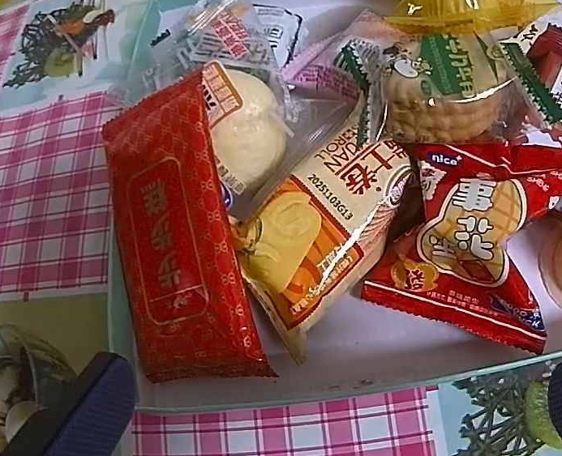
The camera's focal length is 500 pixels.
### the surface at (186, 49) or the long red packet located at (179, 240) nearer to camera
the long red packet located at (179, 240)

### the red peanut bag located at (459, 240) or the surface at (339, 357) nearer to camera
the red peanut bag located at (459, 240)

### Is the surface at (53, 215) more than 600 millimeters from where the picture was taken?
no

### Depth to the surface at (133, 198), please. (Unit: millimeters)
approximately 196 millimeters

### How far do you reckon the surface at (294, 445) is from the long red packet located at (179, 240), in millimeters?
approximately 91 millimeters

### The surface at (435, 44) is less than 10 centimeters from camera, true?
no

